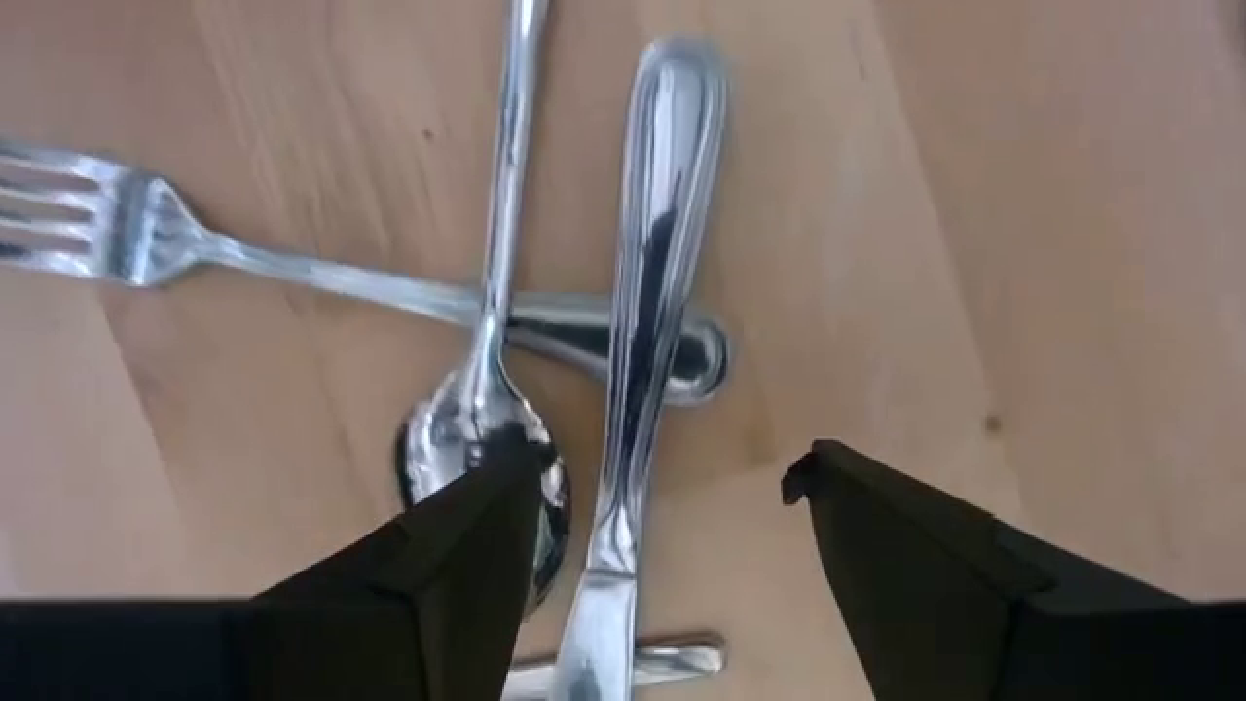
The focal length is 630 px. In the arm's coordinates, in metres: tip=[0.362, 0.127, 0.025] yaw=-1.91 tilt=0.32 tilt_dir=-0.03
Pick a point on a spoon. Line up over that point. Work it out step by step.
Spoon: pixel (477, 405)
Going straight down, the gripper lands at: (687, 436)
Gap right in the image ≈ -0.045 m
Gap up in the image ≈ 0.007 m
Image right, in the arm's axes = (cos(yaw), sin(yaw)) = (cos(-1.91), sin(-1.91)) = (-0.333, -0.943)
Image up, in the arm's axes = (-sin(yaw), cos(yaw)) = (0.943, -0.333)
Move = gap right * image right + gap up * image up = -0.045 * (-0.333, -0.943) + 0.007 * (0.943, -0.333) = (0.022, 0.040) m
New position = tip + move = (0.362, 0.127) + (0.022, 0.040) = (0.384, 0.167) m
Distance to move = sqrt(0.022^2 + 0.040^2) = 0.046 m
Lined up before the move (within 0.02 m)? 0.046 >= 0.02, so no
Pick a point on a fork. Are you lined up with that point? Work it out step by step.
Fork: pixel (109, 226)
Going straight down, the gripper lands at: (687, 436)
Gap right in the image ≈ -0.130 m
Gap up in the image ≈ 0.047 m
Image right, in the arm's axes = (cos(yaw), sin(yaw)) = (cos(-1.91), sin(-1.91)) = (-0.333, -0.943)
Image up, in the arm's axes = (-sin(yaw), cos(yaw)) = (0.943, -0.333)
Move = gap right * image right + gap up * image up = -0.130 * (-0.333, -0.943) + 0.047 * (0.943, -0.333) = (0.088, 0.107) m
New position = tip + move = (0.362, 0.127) + (0.088, 0.107) = (0.450, 0.234) m
Distance to move = sqrt(0.088^2 + 0.107^2) = 0.139 m
Lined up (within 0.02 m)? 0.139 >= 0.02, so no
